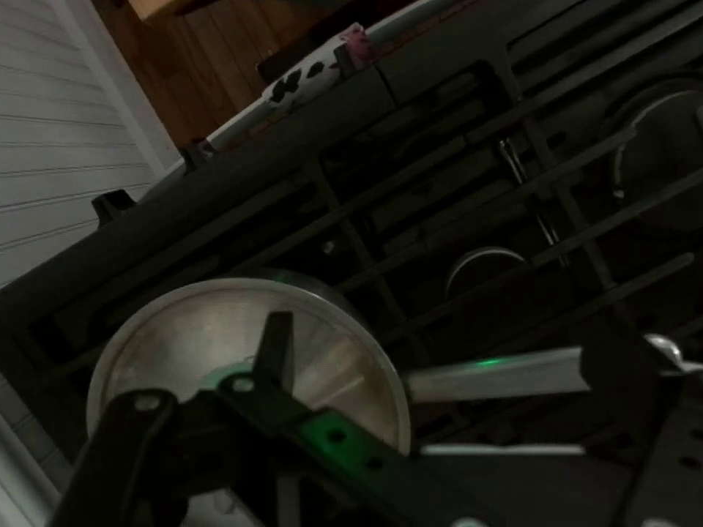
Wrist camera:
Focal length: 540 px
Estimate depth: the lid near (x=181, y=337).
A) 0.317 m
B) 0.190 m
A) 0.317 m
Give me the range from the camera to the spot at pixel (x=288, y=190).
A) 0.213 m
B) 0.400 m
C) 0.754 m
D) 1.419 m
B) 0.400 m
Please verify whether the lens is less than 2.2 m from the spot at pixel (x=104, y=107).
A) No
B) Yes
B) Yes
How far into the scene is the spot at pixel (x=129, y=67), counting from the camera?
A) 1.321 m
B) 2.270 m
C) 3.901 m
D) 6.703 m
A) 1.321 m
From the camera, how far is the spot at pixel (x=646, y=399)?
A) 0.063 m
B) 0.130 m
B) 0.130 m
